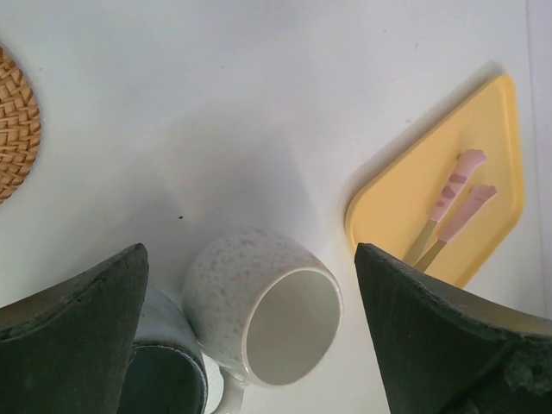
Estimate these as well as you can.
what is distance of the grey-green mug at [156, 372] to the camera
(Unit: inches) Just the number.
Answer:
6.8
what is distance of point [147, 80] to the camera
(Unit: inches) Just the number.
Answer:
8.9
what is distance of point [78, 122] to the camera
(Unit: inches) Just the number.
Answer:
8.1
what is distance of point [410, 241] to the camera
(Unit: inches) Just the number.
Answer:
16.3
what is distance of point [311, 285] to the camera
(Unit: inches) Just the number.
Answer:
9.5
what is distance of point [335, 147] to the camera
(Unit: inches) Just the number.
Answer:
12.9
